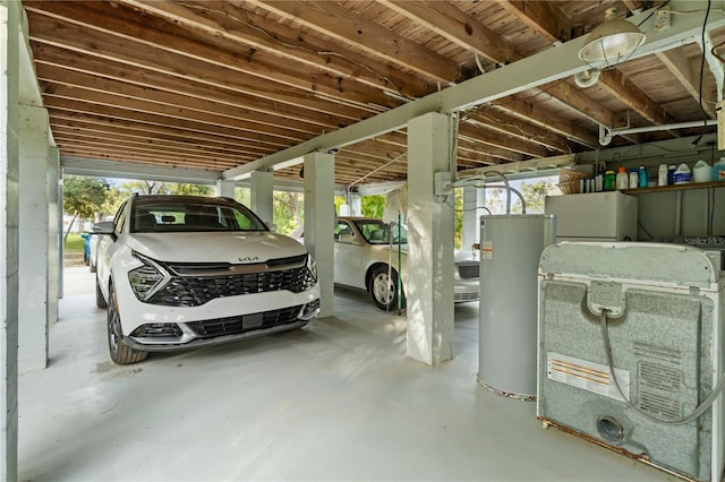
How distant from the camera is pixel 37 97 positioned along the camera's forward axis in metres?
3.12

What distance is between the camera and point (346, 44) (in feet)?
9.50

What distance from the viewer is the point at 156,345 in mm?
2721

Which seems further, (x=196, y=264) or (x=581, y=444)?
(x=196, y=264)

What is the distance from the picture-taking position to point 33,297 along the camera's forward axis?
2969 mm

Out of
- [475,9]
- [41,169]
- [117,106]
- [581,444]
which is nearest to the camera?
[581,444]

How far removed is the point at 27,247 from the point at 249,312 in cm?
195

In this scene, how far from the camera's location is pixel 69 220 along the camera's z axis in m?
16.7

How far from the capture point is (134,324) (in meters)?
2.69

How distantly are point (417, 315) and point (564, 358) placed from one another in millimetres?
1421

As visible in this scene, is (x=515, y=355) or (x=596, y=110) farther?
(x=596, y=110)

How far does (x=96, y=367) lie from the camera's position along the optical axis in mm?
3023

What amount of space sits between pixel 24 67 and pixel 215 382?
263 centimetres

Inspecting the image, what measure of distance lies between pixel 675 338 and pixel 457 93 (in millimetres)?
2397

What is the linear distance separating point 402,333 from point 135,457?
9.15 ft

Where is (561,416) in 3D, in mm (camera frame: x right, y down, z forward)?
(1149, 1018, 2084)

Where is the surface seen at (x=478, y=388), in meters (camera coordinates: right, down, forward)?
(0.87, 1.11, 2.72)

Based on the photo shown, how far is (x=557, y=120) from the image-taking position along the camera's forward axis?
4.63 metres

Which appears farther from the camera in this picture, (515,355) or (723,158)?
(723,158)

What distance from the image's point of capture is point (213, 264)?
9.43 ft

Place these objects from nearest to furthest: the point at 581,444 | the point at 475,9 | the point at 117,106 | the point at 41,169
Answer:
1. the point at 581,444
2. the point at 475,9
3. the point at 41,169
4. the point at 117,106

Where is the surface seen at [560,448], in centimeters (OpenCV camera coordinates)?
(108, 113, 197)

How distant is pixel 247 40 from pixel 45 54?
178 centimetres
